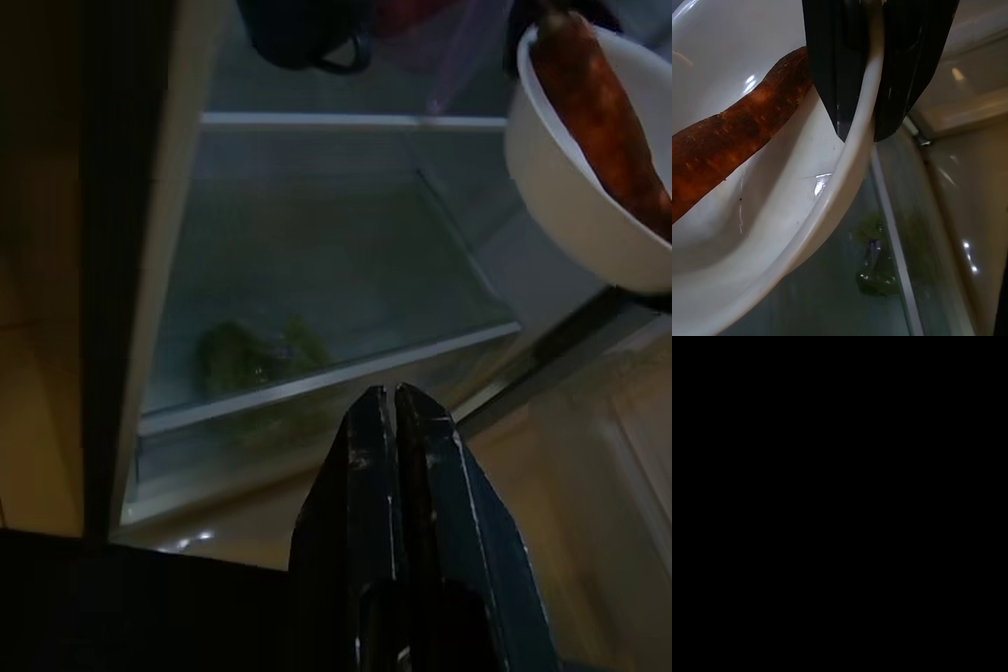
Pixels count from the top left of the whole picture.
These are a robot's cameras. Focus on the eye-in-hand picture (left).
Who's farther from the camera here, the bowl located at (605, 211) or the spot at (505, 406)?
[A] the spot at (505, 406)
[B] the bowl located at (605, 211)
[A] the spot at (505, 406)
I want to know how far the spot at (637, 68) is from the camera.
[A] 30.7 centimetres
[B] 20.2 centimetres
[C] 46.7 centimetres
[A] 30.7 centimetres
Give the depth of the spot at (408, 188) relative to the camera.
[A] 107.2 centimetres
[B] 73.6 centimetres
[B] 73.6 centimetres
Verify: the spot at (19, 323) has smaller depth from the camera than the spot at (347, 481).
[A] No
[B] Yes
[A] No
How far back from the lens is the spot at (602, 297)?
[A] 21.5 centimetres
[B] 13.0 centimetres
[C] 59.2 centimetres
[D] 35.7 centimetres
[C] 59.2 centimetres
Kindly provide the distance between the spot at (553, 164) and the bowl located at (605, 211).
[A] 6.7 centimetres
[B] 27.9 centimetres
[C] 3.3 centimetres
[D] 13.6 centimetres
[C] 3.3 centimetres
